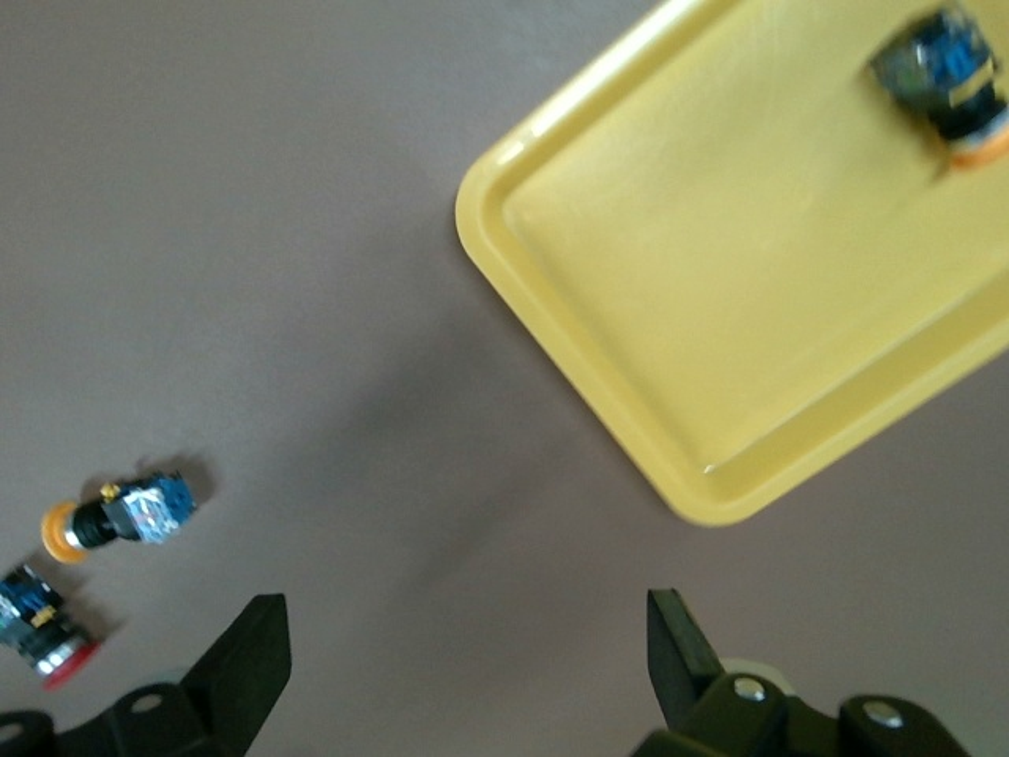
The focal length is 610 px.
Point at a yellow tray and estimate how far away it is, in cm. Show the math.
Pixel: (751, 261)
Endpoints: (555, 359), (914, 124)
Apparent size = sqrt((914 - 555)^2 + (359 - 124)^2) = 429 px
Physical size: about 23.6 cm
Distance = focal length * physical size / apparent size = 610 * 23.6 / 429 = 33.6 cm
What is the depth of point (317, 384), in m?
0.373
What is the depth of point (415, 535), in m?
0.406
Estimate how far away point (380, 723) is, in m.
0.455
